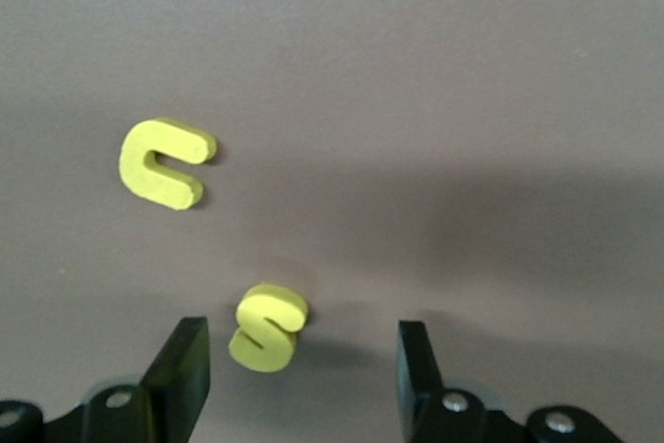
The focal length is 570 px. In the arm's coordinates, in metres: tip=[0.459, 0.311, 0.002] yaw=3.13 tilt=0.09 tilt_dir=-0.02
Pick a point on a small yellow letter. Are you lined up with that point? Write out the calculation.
Small yellow letter: pixel (272, 310)
Spot straight below the gripper: (310, 332)
Gap right in the picture: about -0.010 m
Gap up in the picture: about 0.011 m
Picture right, in the arm's axes = (cos(yaw), sin(yaw)) = (cos(3.13), sin(3.13)) = (-1.000, 0.012)
Picture up, in the arm's axes = (-sin(yaw), cos(yaw)) = (-0.012, -1.000)
Move = gap right * picture right + gap up * picture up = -0.010 * (-1.000, 0.012) + 0.011 * (-0.012, -1.000) = (0.010, -0.011) m
Target = tip + move = (0.459, 0.311) + (0.010, -0.011) = (0.469, 0.300) m
Distance to move = sqrt(0.010^2 + (-0.011)^2) = 0.015 m
Lined up (within 0.02 m)? 0.015 < 0.02, so yes
